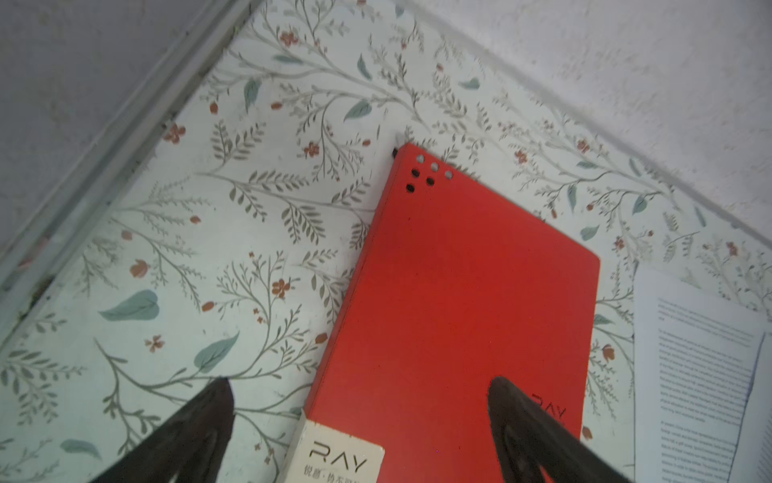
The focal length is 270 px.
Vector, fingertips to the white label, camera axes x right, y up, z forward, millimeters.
(-22, -83, 84)
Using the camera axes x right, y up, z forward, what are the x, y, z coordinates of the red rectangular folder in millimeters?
(92, -51, 232)
